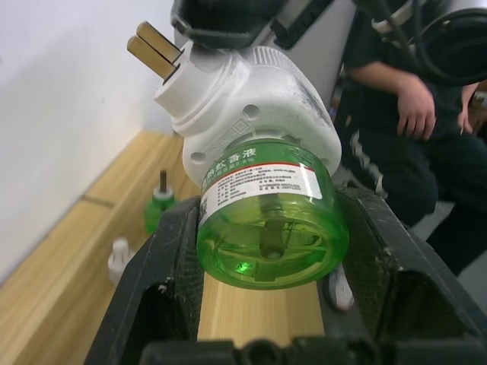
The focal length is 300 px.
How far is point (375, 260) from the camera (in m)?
0.07
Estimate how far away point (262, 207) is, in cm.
7.4
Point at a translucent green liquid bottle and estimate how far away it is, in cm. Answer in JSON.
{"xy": [272, 232], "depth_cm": 7.7}
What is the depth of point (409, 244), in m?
0.07
